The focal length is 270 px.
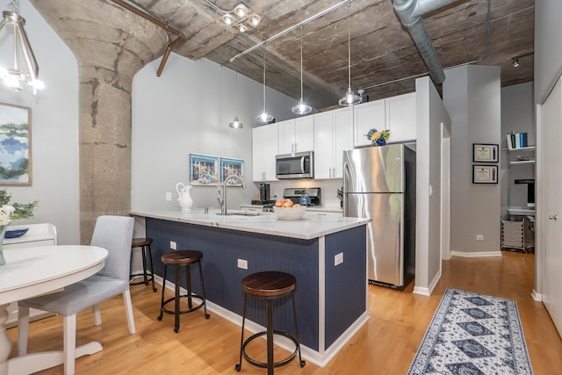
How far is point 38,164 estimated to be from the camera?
2730 millimetres

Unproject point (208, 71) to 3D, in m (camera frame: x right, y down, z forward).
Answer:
(-1.17, -1.87, 4.27)

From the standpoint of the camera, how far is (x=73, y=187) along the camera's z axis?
2.97 metres

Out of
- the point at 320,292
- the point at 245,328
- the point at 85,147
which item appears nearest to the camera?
the point at 320,292

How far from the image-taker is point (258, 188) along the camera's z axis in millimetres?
5207

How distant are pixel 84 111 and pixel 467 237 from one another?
19.5 feet

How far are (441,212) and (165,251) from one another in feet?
12.1

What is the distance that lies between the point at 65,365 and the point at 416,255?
3.23 meters

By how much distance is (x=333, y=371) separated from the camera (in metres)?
1.72

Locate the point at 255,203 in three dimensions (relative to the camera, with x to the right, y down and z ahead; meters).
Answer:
(-0.47, 0.28, 4.78)

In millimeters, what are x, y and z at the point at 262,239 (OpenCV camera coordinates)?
(-152, 417, 2137)

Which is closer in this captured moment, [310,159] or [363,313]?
[363,313]

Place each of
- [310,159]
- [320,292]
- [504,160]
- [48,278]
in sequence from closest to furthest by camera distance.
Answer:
1. [48,278]
2. [320,292]
3. [310,159]
4. [504,160]

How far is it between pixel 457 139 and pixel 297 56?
311 centimetres

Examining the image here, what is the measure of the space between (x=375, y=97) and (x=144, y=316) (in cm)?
570

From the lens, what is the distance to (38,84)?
2.12m

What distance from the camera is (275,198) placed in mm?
5160

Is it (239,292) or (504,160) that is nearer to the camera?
(239,292)

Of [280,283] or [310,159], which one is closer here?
[280,283]

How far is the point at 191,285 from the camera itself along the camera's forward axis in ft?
9.37

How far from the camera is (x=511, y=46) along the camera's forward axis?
389cm

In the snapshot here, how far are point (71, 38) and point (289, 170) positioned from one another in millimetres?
3191

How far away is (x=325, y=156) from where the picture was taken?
419 cm
